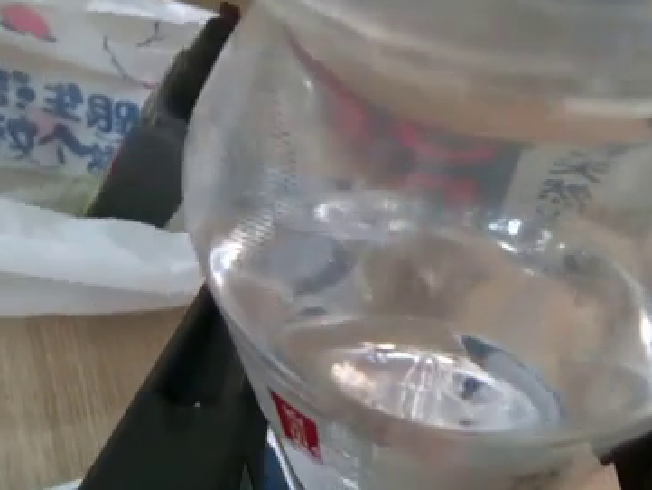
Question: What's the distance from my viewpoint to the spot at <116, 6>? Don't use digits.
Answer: thirty-nine centimetres

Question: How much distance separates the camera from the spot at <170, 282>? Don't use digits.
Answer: twenty-five centimetres

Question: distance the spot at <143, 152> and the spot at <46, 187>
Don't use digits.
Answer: nine centimetres

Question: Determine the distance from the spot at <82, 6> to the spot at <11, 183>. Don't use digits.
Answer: thirteen centimetres

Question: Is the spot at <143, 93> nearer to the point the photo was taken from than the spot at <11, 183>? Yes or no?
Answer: no

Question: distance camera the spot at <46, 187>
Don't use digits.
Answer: thirty-three centimetres

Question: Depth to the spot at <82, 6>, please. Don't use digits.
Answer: thirty-seven centimetres

